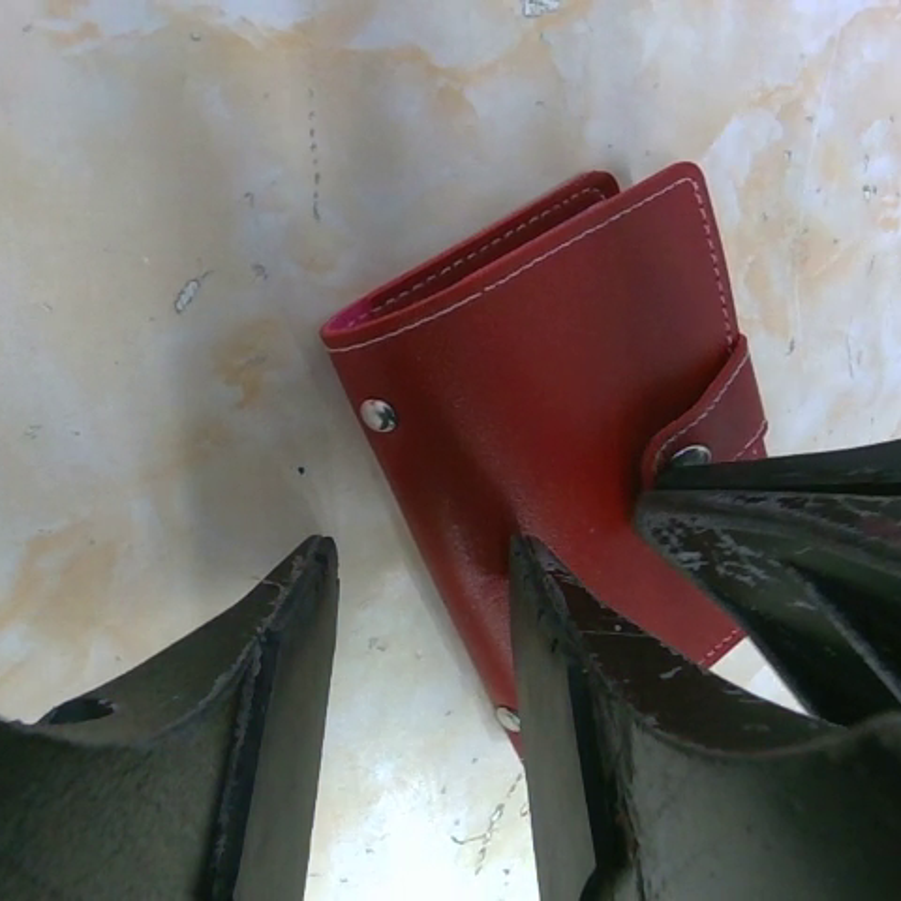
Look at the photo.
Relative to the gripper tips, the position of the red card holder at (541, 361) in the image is higher.
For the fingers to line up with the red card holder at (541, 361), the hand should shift 22mm to the right.
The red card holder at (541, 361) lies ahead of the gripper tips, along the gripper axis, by 24mm.
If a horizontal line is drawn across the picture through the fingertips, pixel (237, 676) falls below it.
